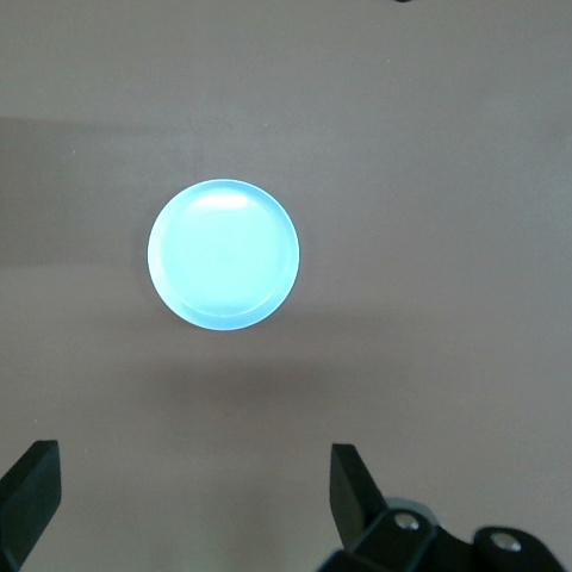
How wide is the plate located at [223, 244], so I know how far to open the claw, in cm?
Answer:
18.4
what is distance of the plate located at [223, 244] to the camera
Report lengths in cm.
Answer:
57.4
